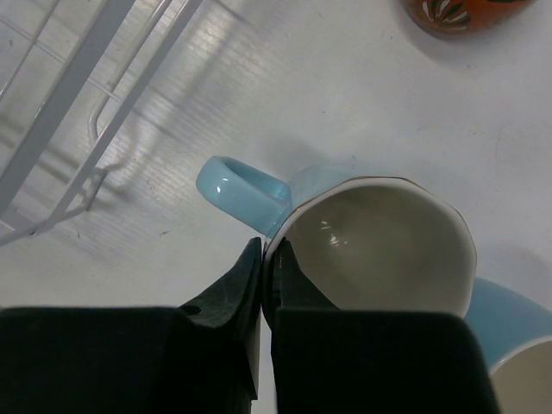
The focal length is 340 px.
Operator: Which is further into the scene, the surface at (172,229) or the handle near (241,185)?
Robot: the surface at (172,229)
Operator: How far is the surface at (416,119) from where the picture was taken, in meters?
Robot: 0.228 m
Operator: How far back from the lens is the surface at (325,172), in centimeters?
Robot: 22.7 cm
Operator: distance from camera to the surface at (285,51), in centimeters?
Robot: 21.5 cm
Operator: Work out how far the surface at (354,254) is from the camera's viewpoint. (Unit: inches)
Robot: 7.1 in
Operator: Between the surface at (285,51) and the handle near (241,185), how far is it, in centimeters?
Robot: 12.2 cm
